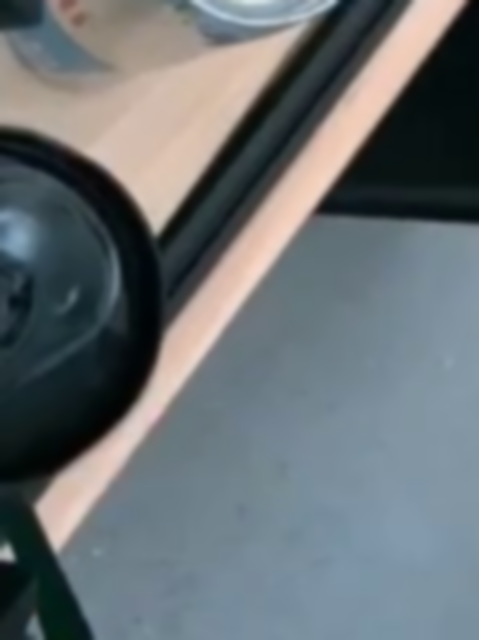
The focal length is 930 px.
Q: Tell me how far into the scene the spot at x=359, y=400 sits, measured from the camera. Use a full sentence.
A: The z-distance from the camera to the spot at x=359, y=400 is 142 cm.
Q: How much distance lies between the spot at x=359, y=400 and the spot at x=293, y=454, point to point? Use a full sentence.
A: A string stretched from the spot at x=359, y=400 to the spot at x=293, y=454 would measure 13 cm.
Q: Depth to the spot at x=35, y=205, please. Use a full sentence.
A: In this image, the depth of the spot at x=35, y=205 is roughly 14 cm.
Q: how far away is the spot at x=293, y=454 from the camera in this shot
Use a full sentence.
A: Along the camera's viewing axis, the spot at x=293, y=454 is 138 cm out.
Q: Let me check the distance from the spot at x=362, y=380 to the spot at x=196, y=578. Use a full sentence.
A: The distance separating the spot at x=362, y=380 and the spot at x=196, y=578 is roughly 37 cm.
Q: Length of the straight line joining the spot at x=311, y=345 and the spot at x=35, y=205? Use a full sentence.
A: Taking depth into account, the spot at x=311, y=345 and the spot at x=35, y=205 are 124 cm apart.
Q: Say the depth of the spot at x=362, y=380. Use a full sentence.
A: The camera sees the spot at x=362, y=380 at a depth of 142 cm.
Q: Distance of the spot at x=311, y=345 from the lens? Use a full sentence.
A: The estimated depth of the spot at x=311, y=345 from the camera is 137 cm.
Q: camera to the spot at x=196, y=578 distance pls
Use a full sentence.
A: The distance from the camera to the spot at x=196, y=578 comes out to 135 cm.
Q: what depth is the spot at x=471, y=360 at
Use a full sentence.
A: The spot at x=471, y=360 has a depth from the camera of 149 cm.
